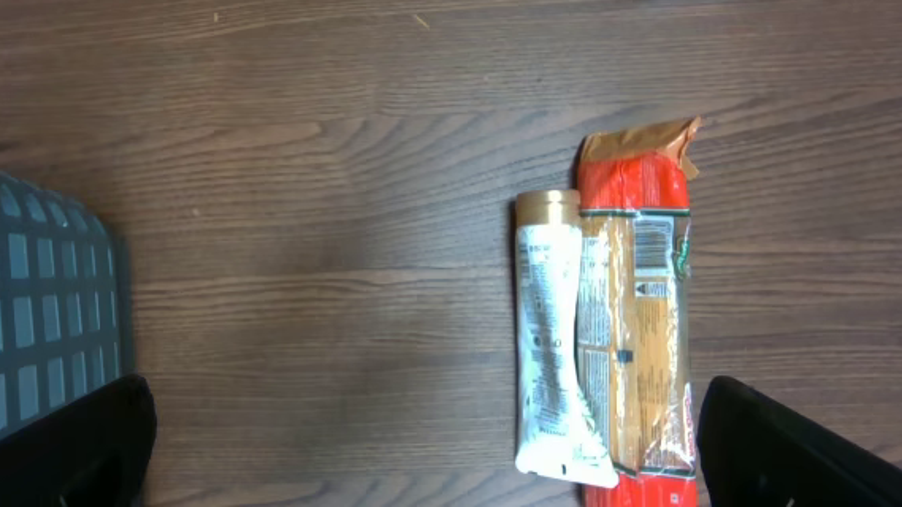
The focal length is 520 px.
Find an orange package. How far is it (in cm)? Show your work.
Position in the image: (636, 171)
Edges: (577, 312), (683, 313)
Span in pixels = sqrt((683 - 577)^2 + (313 - 312)^2) = 106 px
Physical span: about 7.2 cm
Depth = focal length * physical span / span in pixels = 520 * 7.2 / 106 = 35.3 cm
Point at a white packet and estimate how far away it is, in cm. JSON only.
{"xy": [563, 452], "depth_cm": 36.0}
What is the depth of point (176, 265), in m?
0.416
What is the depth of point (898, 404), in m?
0.399
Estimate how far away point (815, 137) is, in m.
0.419
